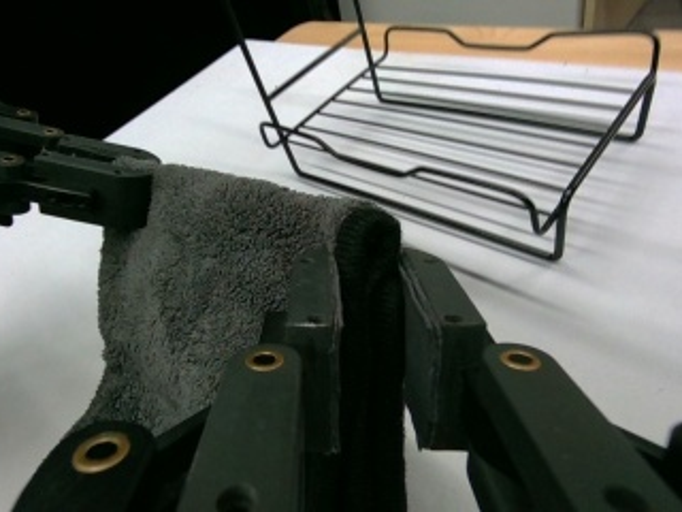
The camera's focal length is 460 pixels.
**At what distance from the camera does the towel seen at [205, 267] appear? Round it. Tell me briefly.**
From the lens, the towel seen at [205, 267] is about 14 centimetres away.

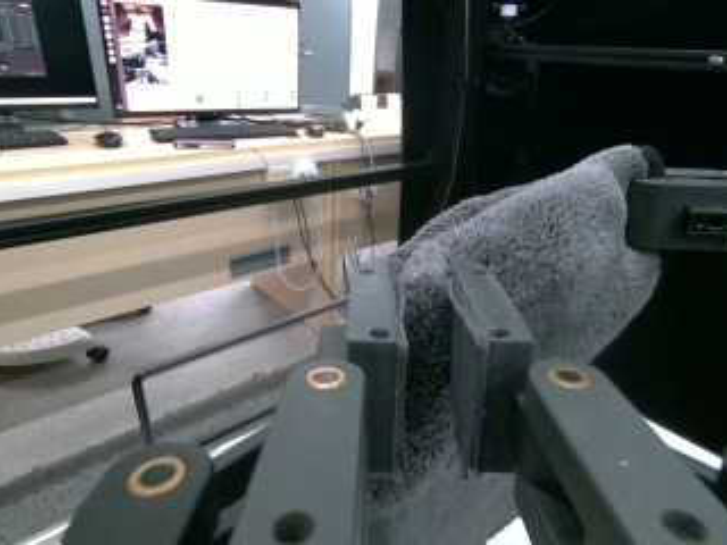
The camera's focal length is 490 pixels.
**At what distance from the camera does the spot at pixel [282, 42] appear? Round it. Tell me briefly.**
From the lens, the spot at pixel [282, 42] is about 165 centimetres away.

